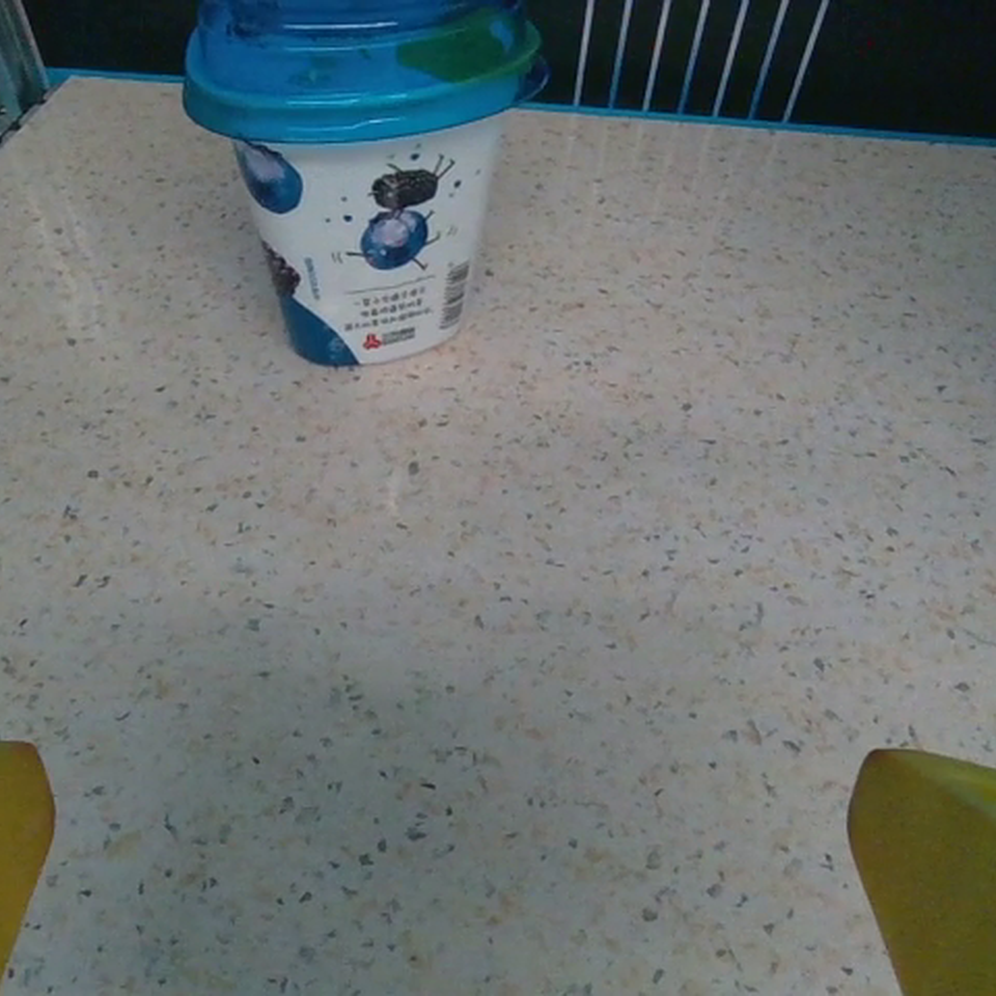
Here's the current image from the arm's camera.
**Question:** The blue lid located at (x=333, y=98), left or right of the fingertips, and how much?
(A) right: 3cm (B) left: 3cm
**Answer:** (B) left: 3cm

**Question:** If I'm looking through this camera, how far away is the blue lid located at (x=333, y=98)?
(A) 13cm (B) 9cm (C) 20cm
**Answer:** (C) 20cm

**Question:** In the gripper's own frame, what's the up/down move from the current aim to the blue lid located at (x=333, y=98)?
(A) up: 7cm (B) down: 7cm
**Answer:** (A) up: 7cm

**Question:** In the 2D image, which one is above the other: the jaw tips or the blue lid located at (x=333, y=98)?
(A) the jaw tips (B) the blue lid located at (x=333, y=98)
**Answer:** (B) the blue lid located at (x=333, y=98)

